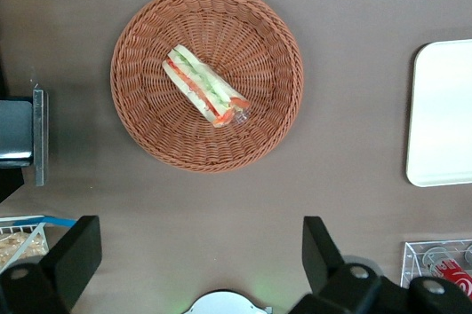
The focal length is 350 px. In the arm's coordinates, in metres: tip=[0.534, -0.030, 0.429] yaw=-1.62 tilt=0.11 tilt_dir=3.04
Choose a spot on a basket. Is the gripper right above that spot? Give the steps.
Basket: at (148, 117)
Spot straight below the gripper: (221, 85)
Gap right in the picture ≈ -0.124 m
Gap up in the picture ≈ -0.068 m
Picture right, in the arm's axes = (cos(yaw), sin(yaw)) = (cos(-1.62), sin(-1.62)) = (-0.049, -0.999)
Picture up, in the arm's axes = (-sin(yaw), cos(yaw)) = (0.999, -0.049)
Move = gap right × picture right + gap up × picture up = -0.124 × (-0.049, -0.999) + (-0.068) × (0.999, -0.049) = (-0.062, 0.127) m
Target = tip + move = (0.534, -0.030) + (-0.062, 0.127) = (0.472, 0.097) m
Length of the move = √((-0.062)² + 0.127²) = 0.141 m
Lined up (within 0.02 m)? 0.141 ≥ 0.02, so no
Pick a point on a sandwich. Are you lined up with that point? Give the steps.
Sandwich: at (205, 84)
Spot straight below the gripper: (221, 85)
Gap right in the picture ≈ -0.022 m
Gap up in the picture ≈ 0.001 m
Picture right, in the arm's axes = (cos(yaw), sin(yaw)) = (cos(-1.62), sin(-1.62)) = (-0.049, -0.999)
Picture up, in the arm's axes = (-sin(yaw), cos(yaw)) = (0.999, -0.049)
Move = gap right × picture right + gap up × picture up = -0.022 × (-0.049, -0.999) + 0.001 × (0.999, -0.049) = (0.002, 0.022) m
Target = tip + move = (0.534, -0.030) + (0.002, 0.022) = (0.536, -0.008) m
Length of the move = √(0.002² + 0.022²) = 0.022 m
Lined up (within 0.02 m)? 0.022 ≥ 0.02, so no
